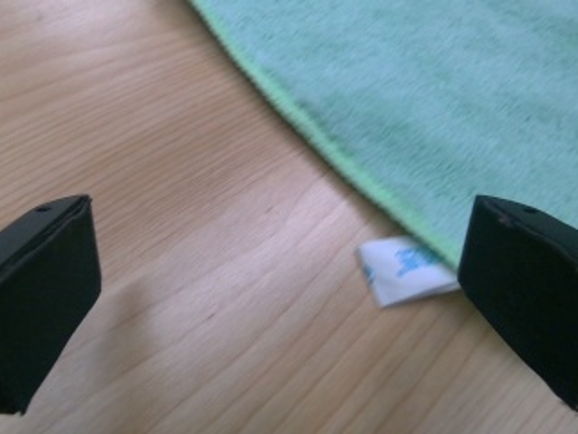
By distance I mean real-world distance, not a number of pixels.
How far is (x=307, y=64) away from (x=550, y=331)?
132 mm

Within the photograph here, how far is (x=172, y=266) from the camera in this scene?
120 mm

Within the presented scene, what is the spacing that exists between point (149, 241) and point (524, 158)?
5.61 inches

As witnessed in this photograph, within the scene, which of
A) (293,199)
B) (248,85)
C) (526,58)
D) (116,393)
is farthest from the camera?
(526,58)

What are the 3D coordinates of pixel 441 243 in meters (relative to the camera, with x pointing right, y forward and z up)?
(0.049, 0.133, -0.009)

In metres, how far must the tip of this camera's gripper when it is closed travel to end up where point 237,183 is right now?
0.032

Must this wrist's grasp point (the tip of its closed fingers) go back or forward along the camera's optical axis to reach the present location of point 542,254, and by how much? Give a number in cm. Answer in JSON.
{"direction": "back", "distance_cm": 3.5}

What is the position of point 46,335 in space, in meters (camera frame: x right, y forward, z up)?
(-0.044, 0.067, -0.021)

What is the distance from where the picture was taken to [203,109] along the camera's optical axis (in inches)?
5.85

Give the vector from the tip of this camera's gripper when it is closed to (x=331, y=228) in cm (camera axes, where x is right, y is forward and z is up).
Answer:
(1.9, 2.5, -0.8)

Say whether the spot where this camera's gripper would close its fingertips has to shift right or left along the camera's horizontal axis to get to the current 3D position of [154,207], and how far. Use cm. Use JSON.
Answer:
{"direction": "left", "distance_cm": 4.0}

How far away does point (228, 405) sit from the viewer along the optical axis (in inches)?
4.12

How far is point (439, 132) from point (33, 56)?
0.165 metres

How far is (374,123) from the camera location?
156mm

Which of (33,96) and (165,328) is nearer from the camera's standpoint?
(165,328)

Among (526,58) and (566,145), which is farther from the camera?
(526,58)

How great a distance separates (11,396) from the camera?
0.058 metres

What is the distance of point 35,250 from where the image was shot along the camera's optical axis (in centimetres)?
6.4

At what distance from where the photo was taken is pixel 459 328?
4.87 inches

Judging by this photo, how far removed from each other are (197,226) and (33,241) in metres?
0.064

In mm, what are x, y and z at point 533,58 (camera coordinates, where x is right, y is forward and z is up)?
(109, 185, 71)

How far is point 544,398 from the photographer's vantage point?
11.8 centimetres

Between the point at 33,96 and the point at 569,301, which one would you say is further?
the point at 33,96

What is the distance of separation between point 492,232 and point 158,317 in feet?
0.292

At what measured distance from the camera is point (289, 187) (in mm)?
138

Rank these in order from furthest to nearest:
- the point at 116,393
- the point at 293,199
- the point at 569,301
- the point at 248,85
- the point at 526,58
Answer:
the point at 526,58
the point at 248,85
the point at 293,199
the point at 116,393
the point at 569,301

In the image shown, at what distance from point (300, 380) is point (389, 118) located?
0.104 meters
